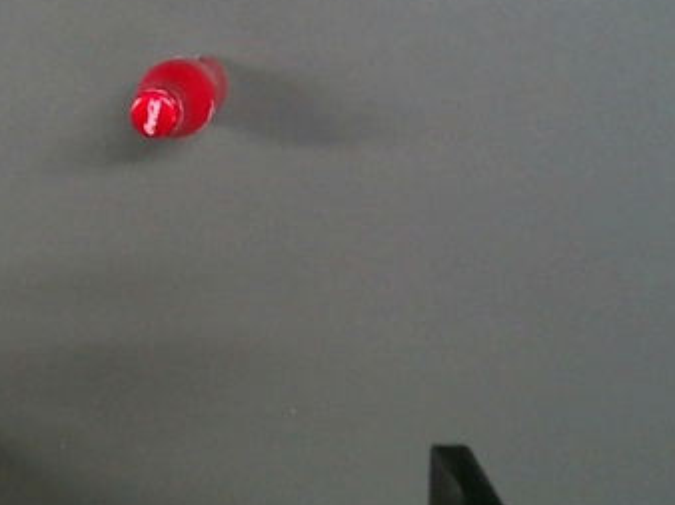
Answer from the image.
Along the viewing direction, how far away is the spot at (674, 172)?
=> 658 millimetres
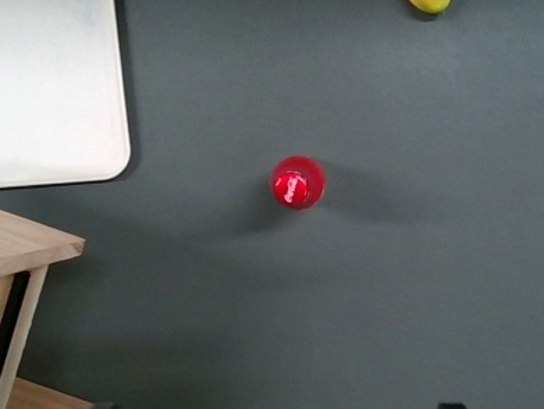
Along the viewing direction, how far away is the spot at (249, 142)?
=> 623 millimetres
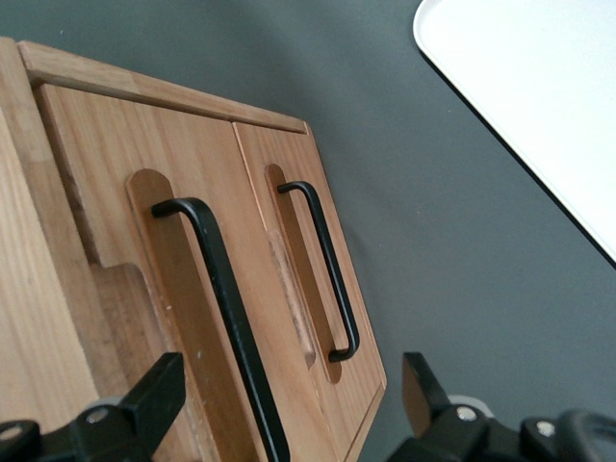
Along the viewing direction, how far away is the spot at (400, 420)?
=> 465 millimetres
